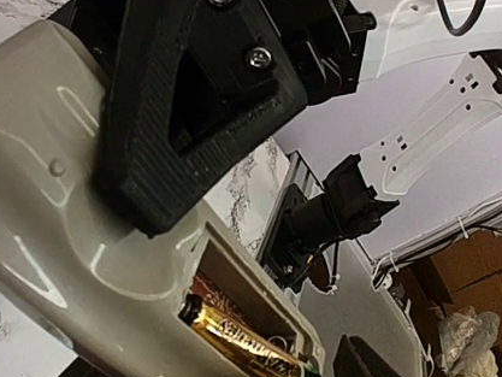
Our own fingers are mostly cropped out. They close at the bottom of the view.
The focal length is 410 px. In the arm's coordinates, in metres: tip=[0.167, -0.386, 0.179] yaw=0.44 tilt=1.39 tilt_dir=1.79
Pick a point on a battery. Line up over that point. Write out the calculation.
Battery: pixel (281, 372)
Where the gripper would land: (227, 360)
Offset right in the image ≈ 0.004 m
Offset up in the image ≈ -0.005 m
Image right, in the arm's axes = (cos(yaw), sin(yaw)) = (cos(0.44), sin(0.44)) = (0.905, 0.426)
Image up, in the arm's axes = (-sin(yaw), cos(yaw)) = (-0.426, 0.905)
Move = offset right × image right + offset up × image up = 0.004 × (0.905, 0.426) + (-0.005) × (-0.426, 0.905) = (0.006, -0.003) m
New position = tip + move = (0.167, -0.386) + (0.006, -0.003) = (0.173, -0.389) m
Distance to move = √(0.006² + (-0.003)²) = 0.007 m
Already lined up (within 0.02 m)? 0.007 < 0.02, so yes
